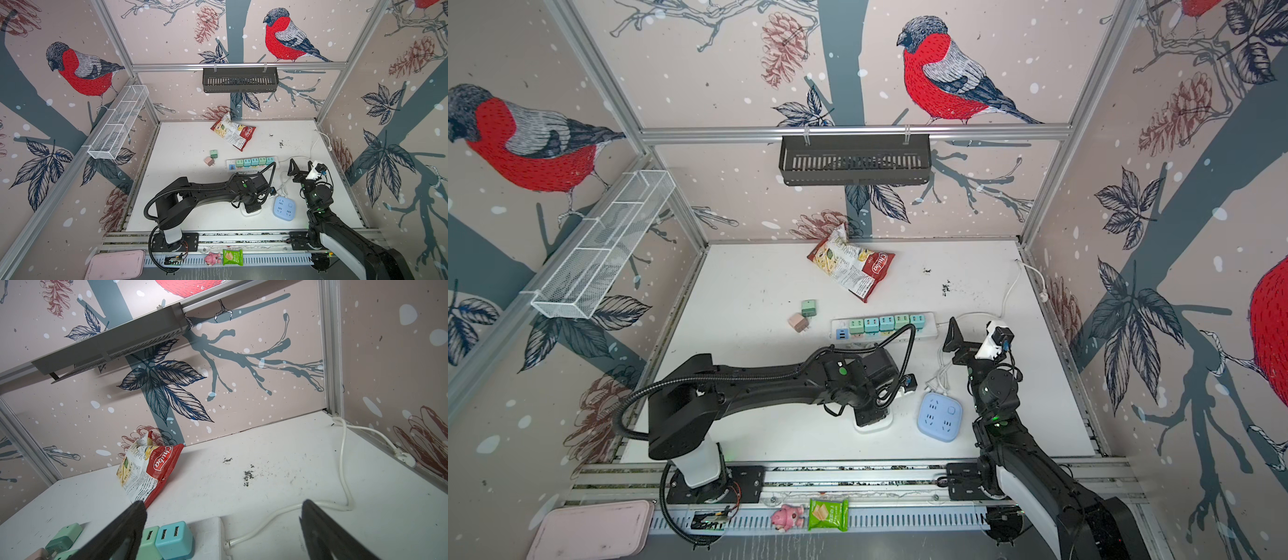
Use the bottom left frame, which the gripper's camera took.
With respect to the gripper tips, the lateral displacement of the strip @ (208, 534) is 21 mm left.
The vertical component of the strip @ (208, 534)'s offset from the gripper axis, in the wrist image, is 176 mm down.
To be level with the strip @ (208, 534), the gripper must still advance 80 mm.
